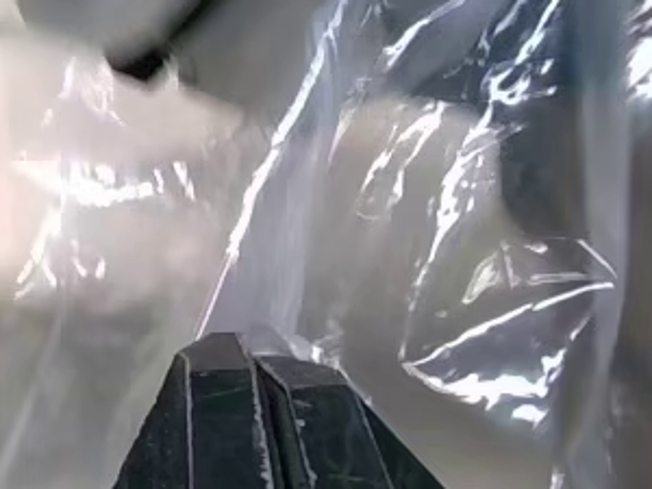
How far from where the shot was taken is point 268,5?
148mm

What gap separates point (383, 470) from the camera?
2.89 inches

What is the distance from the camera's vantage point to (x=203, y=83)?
165mm

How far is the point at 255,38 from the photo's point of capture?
6.08 inches
